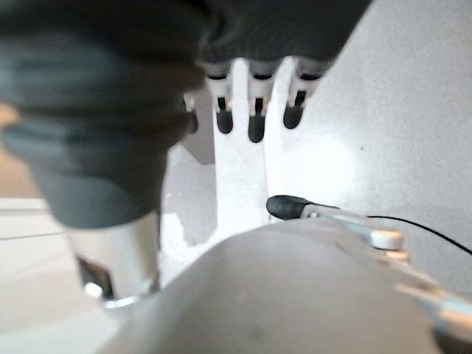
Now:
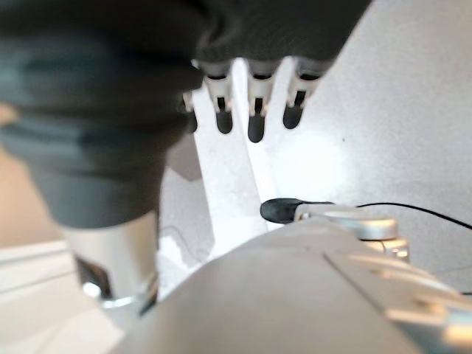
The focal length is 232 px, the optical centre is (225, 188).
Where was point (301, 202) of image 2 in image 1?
[308, 202]
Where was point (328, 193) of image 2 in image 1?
[336, 199]
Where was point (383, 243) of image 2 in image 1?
[385, 252]
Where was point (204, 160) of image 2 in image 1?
[220, 146]
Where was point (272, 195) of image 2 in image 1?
[280, 191]
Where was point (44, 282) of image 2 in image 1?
[52, 235]
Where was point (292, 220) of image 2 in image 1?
[298, 218]
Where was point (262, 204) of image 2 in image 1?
[269, 198]
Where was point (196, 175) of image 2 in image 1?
[209, 159]
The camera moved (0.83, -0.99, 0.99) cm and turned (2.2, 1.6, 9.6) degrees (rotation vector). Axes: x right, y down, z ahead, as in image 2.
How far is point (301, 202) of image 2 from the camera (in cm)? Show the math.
Same point in image 1: (308, 202)
Lens distortion: small
Corrected for the turn = (308, 202) rotated by (-2.2, -1.6, -9.6) degrees = (303, 197)
Disparity in y = 197 − 202 = -5 px, too small to triangulate
Depth ≈ 58.1 cm
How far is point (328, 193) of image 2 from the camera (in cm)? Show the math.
Same point in image 1: (336, 199)
Lens distortion: small
Corrected for the turn = (336, 199) rotated by (-2.2, -1.6, -9.6) degrees = (329, 190)
Disparity in y = 190 − 193 = -3 px, too small to triangulate
Depth ≈ 58.9 cm
